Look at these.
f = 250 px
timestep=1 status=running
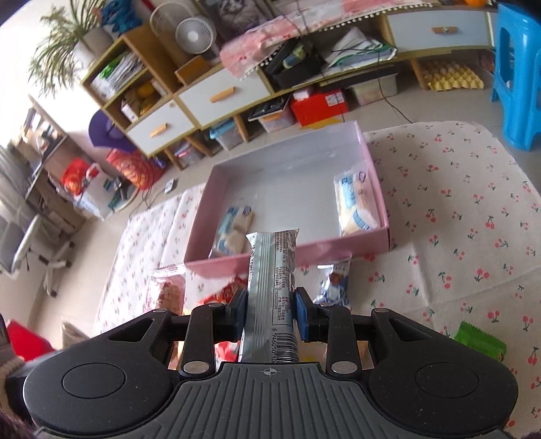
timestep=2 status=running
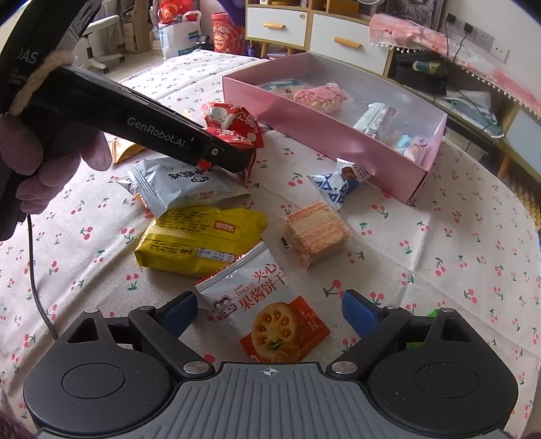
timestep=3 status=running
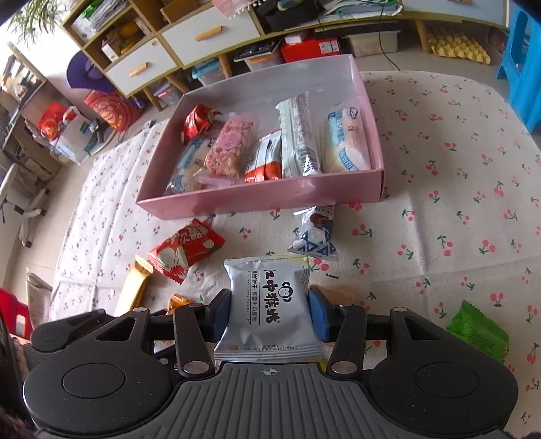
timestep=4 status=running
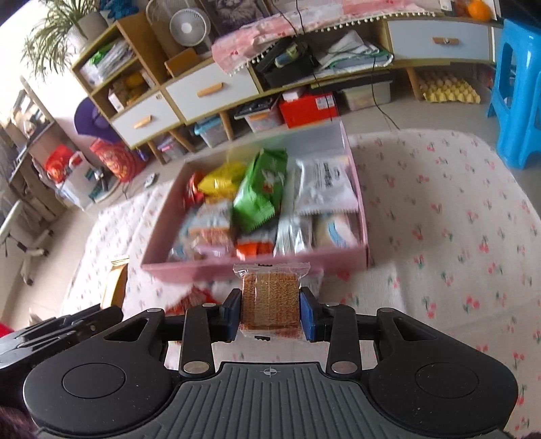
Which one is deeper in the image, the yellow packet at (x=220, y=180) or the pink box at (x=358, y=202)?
The yellow packet, I'd say.
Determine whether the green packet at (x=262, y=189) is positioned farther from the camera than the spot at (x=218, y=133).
no
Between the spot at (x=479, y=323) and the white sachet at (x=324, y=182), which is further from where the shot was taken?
The white sachet at (x=324, y=182) is more distant.
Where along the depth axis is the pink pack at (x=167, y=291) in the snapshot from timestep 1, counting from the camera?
Roughly 20 cm from the viewpoint.
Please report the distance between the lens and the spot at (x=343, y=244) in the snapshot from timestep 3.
Estimated at 21 cm.
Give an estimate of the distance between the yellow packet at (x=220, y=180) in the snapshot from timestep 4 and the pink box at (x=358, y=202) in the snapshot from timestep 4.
Looks like 17 cm.
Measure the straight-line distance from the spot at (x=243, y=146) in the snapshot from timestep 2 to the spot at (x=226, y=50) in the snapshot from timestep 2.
~150 cm
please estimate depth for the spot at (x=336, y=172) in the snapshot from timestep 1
35 cm.
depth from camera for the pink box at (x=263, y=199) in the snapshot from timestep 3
That's 23 cm.
